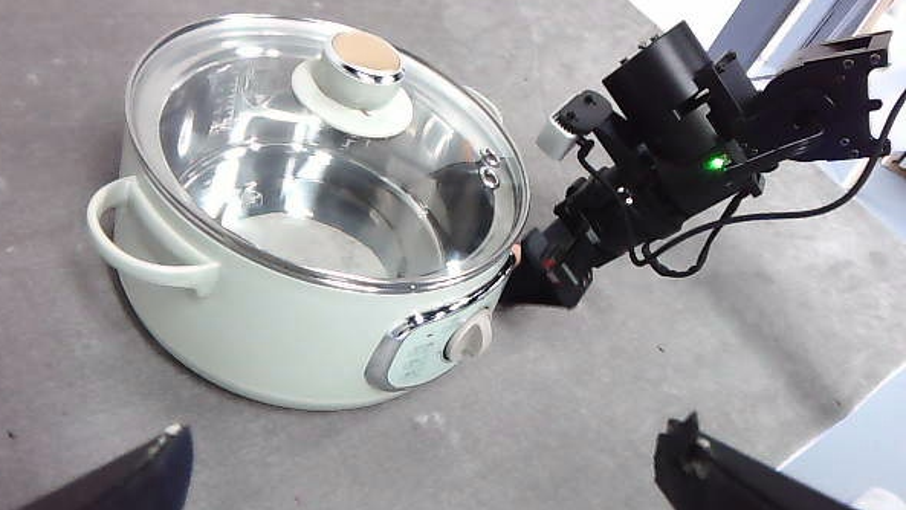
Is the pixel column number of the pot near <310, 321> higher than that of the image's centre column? no
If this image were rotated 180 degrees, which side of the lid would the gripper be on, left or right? left
